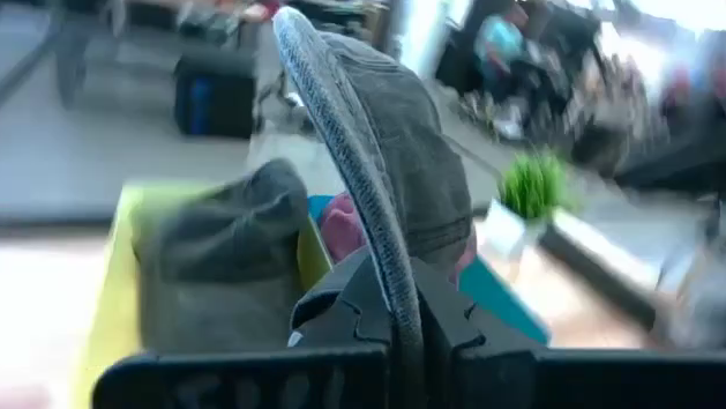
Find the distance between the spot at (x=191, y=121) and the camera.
244.8 cm
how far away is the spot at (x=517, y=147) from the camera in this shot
406.6 cm
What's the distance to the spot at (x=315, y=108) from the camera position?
7.5 cm
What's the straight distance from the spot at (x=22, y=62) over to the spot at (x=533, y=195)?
350.0 cm
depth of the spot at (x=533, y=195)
54.2 cm
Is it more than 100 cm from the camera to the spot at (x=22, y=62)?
yes
